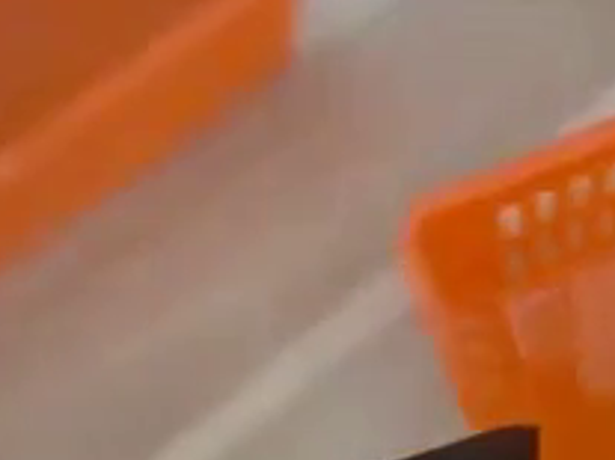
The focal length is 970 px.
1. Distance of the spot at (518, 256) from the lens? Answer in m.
It's about 0.194 m away.
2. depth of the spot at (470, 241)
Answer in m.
0.177 m, roughly.
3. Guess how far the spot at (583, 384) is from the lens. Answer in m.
Somewhere near 0.205 m.
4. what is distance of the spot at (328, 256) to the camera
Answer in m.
Looks like 0.216 m.
